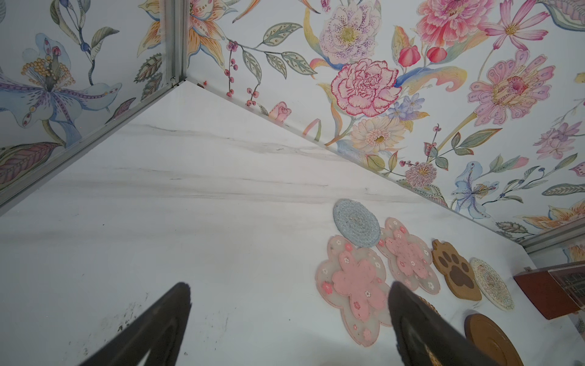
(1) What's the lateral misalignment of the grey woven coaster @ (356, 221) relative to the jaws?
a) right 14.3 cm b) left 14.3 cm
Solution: a)
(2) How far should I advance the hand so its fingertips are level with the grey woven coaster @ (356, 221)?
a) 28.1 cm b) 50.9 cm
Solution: a)
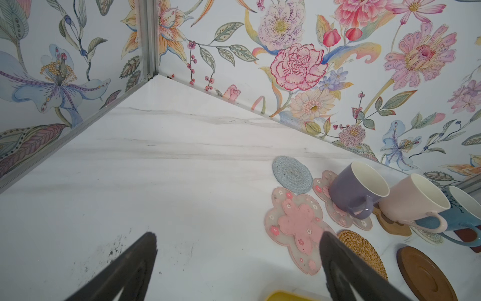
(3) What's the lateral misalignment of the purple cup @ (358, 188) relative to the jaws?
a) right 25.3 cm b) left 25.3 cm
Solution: a)
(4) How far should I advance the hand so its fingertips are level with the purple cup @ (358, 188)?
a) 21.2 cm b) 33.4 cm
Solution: a)
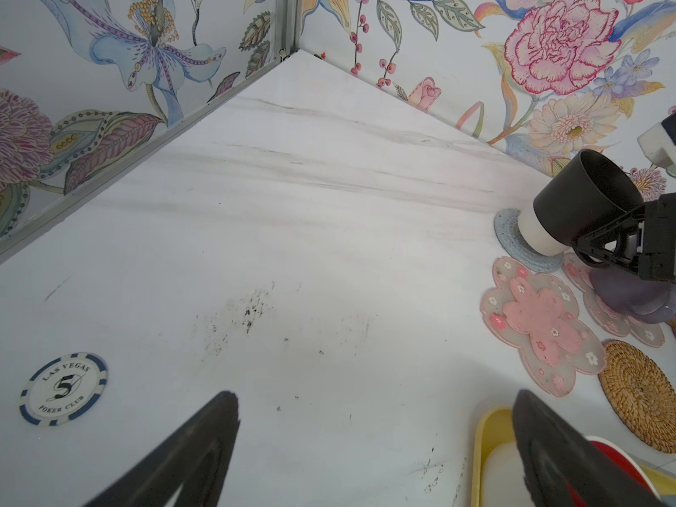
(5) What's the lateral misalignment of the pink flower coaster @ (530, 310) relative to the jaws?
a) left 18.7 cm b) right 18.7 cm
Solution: b)
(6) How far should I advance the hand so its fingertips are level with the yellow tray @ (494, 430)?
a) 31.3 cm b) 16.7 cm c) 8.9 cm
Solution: c)
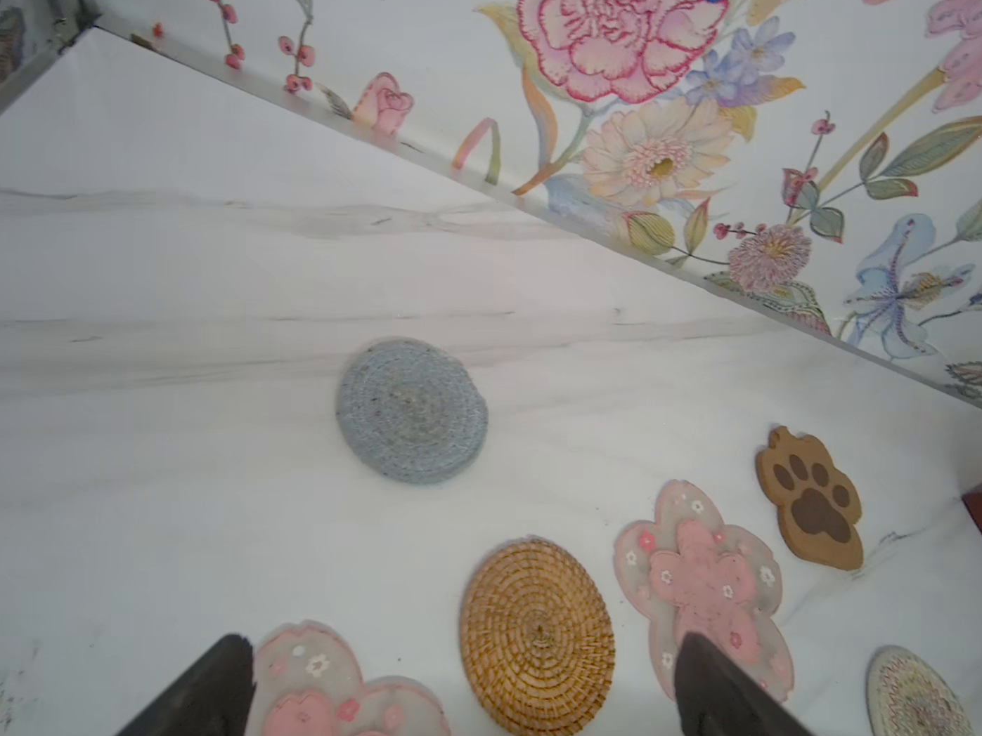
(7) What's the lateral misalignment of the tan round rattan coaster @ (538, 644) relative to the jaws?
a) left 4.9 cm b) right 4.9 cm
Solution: b)
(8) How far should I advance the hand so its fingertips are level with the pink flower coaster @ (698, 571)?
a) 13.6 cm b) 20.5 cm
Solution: b)
